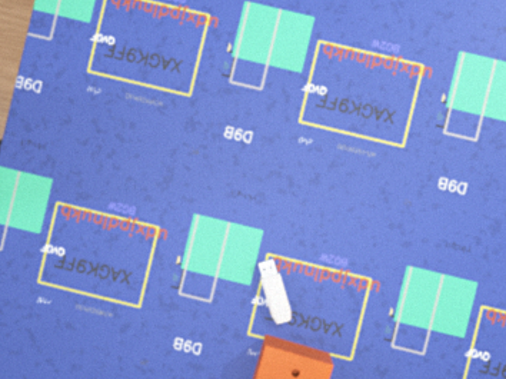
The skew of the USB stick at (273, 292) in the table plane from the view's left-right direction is 73 deg.
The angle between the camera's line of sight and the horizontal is 87 deg.
